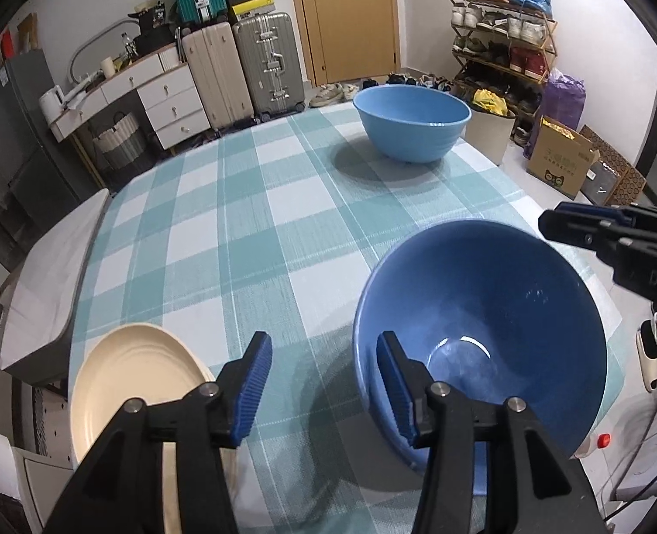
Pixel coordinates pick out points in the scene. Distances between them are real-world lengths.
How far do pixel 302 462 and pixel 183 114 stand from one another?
1790 millimetres

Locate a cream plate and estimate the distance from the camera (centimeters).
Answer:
(128,388), 18.9 centimeters

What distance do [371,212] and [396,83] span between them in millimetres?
1889

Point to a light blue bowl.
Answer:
(411,121)

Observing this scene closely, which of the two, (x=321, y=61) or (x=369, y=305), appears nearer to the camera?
(x=369, y=305)

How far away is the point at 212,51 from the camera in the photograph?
1.052m

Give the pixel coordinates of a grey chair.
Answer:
(59,274)

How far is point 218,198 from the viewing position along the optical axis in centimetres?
36.1

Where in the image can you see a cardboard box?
(558, 160)

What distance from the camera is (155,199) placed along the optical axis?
394mm

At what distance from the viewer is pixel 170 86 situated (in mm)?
1106

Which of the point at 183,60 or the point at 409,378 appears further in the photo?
the point at 183,60

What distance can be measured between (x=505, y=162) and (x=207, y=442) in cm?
151.1

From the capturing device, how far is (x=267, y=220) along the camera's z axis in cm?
31.9

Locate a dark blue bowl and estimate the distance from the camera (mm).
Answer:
[492, 327], 183 mm

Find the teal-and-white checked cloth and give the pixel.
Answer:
(247, 222)

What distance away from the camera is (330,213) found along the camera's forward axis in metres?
0.314

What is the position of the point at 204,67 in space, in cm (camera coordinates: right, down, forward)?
(-71.5, -116.1, 111.5)

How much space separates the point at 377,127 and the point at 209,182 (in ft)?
0.902

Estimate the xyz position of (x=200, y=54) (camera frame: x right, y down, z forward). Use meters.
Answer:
(-0.723, -1.217, 1.036)

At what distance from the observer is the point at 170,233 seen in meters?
0.332

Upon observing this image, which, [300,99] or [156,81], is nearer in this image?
[156,81]

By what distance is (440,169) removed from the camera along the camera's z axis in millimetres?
348
